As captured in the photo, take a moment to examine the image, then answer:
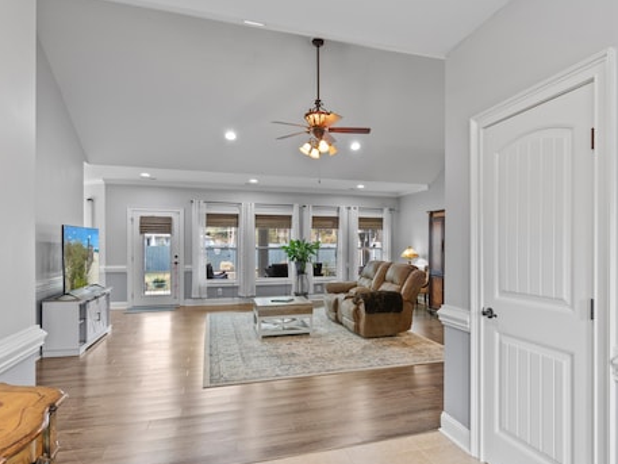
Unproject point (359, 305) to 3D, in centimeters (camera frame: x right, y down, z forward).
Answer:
(75, 107, 558)

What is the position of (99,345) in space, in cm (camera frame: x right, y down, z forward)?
(-276, 153, 550)

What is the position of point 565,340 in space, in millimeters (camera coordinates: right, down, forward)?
(1224, 515, 1707)

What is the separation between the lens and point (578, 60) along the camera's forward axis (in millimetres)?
1693

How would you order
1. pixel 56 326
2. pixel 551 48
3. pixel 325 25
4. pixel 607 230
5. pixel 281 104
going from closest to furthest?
pixel 607 230
pixel 551 48
pixel 325 25
pixel 56 326
pixel 281 104

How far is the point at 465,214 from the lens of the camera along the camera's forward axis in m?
2.46

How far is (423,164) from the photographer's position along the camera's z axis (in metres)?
7.74

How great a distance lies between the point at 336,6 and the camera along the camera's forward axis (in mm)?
2327

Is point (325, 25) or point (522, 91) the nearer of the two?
point (522, 91)

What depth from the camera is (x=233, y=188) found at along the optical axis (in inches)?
358

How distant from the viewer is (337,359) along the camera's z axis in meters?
4.50

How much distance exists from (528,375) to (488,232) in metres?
0.83

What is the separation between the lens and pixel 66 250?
5444mm

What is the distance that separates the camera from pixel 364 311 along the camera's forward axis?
214 inches

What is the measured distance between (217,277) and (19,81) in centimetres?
732

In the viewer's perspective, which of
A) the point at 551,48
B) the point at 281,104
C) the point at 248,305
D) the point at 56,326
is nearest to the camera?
the point at 551,48

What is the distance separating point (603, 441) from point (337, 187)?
774cm

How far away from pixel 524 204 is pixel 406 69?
4214 millimetres

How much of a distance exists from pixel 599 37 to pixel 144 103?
18.8 ft

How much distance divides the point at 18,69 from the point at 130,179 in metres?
6.75

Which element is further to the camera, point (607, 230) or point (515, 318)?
point (515, 318)

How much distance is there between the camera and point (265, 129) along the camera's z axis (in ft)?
21.9

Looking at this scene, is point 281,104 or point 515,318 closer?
point 515,318
